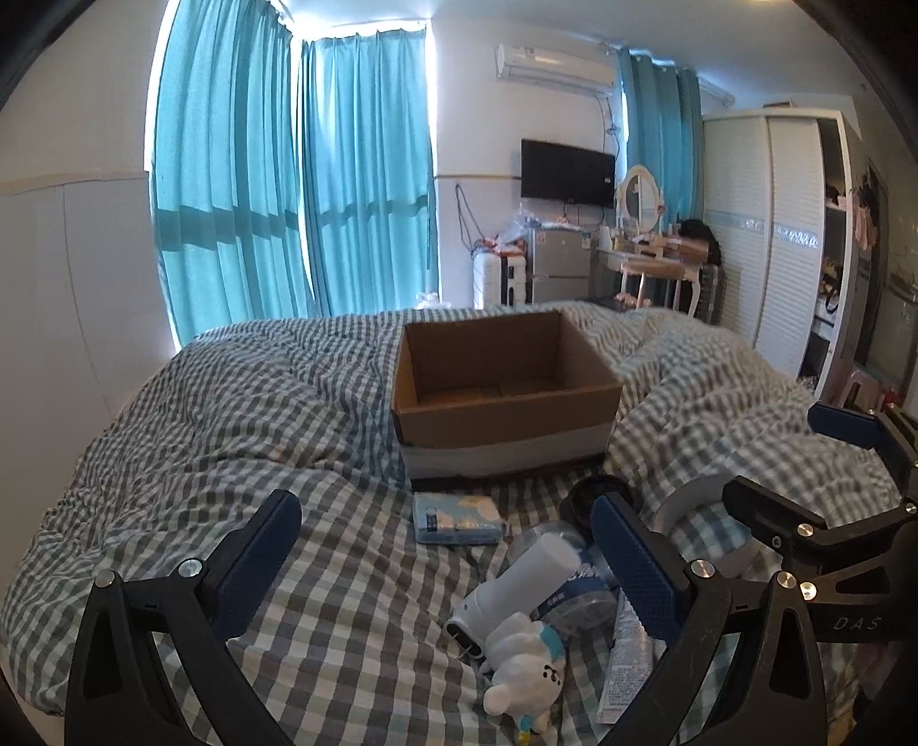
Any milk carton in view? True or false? false
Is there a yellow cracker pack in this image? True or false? false
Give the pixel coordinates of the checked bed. (230, 414)
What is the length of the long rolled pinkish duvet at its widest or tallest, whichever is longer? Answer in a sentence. I can't tell, because I don't see any long rolled pinkish duvet.
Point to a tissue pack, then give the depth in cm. (459, 520), 27.7 cm
